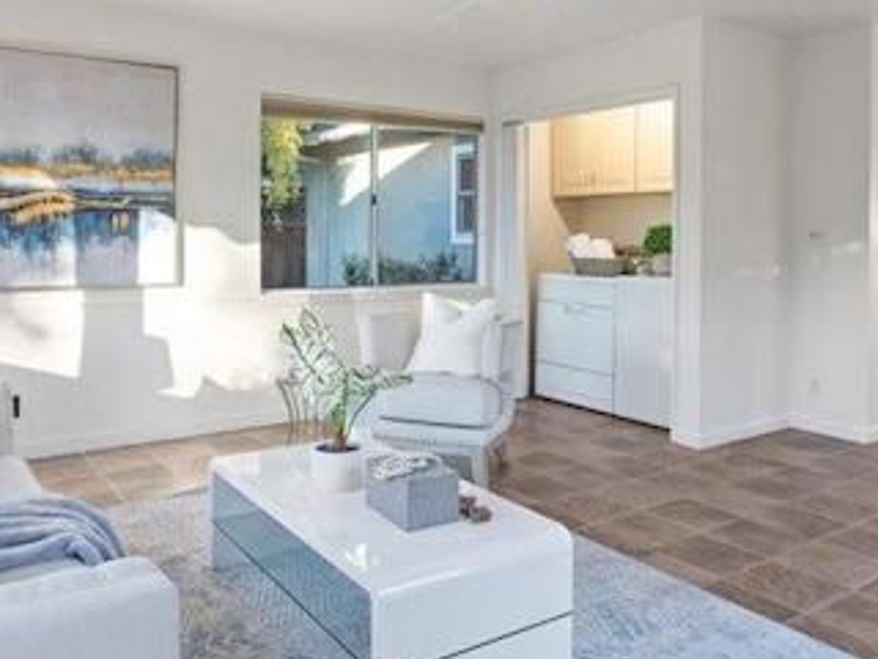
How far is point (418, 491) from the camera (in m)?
2.309
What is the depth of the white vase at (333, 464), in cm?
259.6
